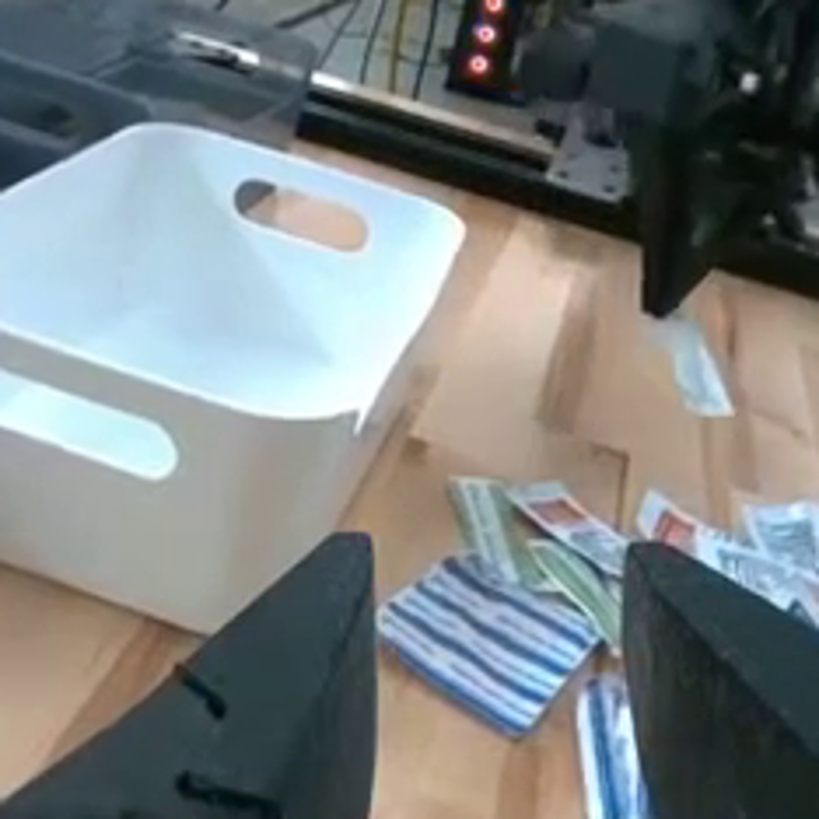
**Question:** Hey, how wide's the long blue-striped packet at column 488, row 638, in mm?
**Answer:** Best guess: 58 mm.

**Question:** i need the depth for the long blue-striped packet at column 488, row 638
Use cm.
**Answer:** It's 36.0 cm away.

